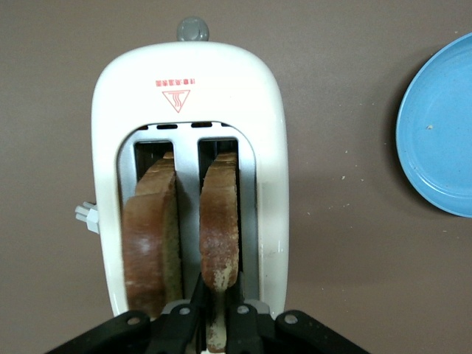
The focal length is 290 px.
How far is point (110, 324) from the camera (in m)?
0.108
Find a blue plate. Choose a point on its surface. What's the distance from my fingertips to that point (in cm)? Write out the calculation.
Where the fingertips would meet: pixel (220, 288), depth ≈ 16.4 cm
Blue plate: pixel (435, 114), depth ≈ 31.3 cm
Ahead = object depth − fingertip depth = 31.3 − 16.4 = 14.9 cm
Right of the fingertips ≈ 22.8 cm
Down from the fingertips ≈ -13.5 cm
Total distance = √(ahead² + right² + down²) = √(14.9² + 22.8² + (-13.5)²) = 30.4 cm
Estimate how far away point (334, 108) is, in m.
0.324
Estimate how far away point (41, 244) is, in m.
0.365
